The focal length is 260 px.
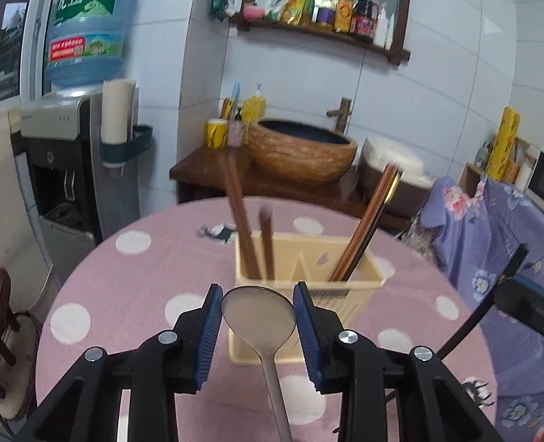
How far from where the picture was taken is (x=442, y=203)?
27.19 inches

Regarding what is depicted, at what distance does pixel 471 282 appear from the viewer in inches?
28.23

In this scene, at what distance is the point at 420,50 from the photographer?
79.3cm

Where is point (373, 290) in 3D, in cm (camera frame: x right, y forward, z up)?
(9.7, 22.3, -6.6)

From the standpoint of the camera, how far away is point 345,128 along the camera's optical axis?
41.19 inches

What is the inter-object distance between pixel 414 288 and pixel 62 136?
2.972 ft

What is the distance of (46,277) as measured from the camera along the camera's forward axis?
2.311 feet

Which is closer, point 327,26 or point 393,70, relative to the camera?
point 327,26

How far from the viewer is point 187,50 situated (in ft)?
2.008

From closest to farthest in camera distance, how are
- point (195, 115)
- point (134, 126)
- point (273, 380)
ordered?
point (273, 380) → point (134, 126) → point (195, 115)

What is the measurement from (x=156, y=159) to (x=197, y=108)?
0.237 meters

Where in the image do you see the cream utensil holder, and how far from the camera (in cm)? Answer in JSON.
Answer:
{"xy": [345, 295], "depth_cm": 21.9}

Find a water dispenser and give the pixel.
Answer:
(63, 162)

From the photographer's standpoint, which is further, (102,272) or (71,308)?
(102,272)

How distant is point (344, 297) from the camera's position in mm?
221

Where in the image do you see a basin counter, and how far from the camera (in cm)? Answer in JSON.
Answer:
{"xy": [299, 154], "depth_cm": 70.4}

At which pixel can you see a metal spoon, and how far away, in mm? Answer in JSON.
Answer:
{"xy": [260, 315], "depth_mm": 120}

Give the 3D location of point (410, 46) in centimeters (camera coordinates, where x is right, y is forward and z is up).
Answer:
(62.1, 79.6, 76.5)

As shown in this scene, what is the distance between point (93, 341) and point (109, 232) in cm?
58.0

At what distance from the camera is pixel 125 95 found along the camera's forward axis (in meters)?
0.493

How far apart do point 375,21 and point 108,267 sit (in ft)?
3.777
